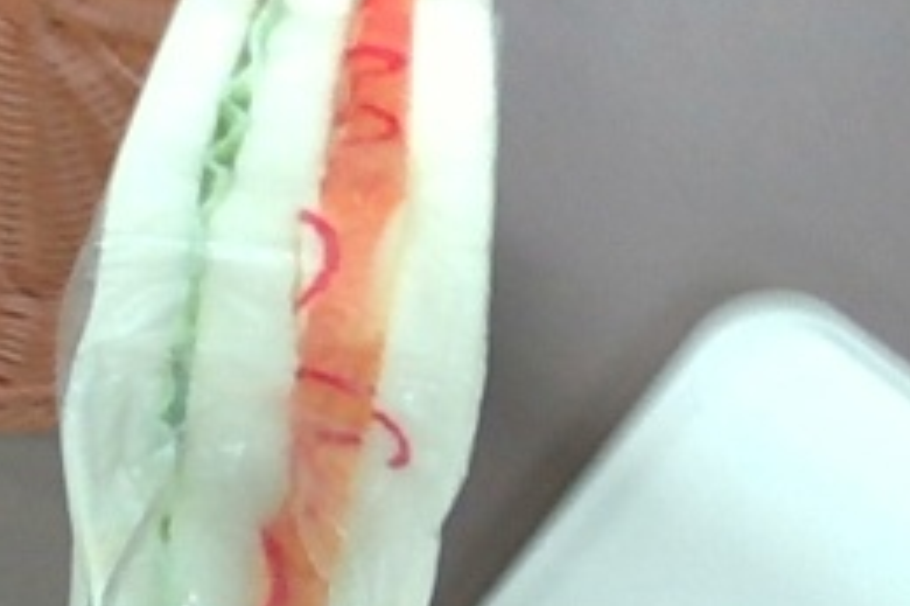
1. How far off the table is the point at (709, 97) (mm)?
0 millimetres
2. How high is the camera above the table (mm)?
471 millimetres
